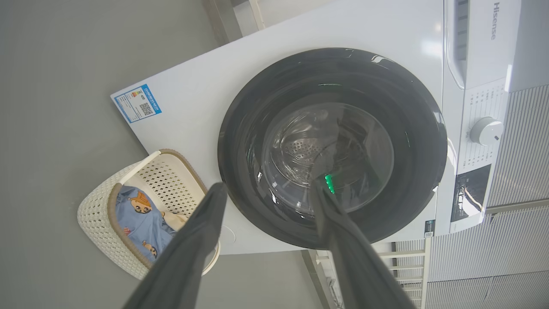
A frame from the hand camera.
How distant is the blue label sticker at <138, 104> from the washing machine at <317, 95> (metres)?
0.388 meters

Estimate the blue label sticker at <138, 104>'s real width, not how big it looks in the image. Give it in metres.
0.064 meters

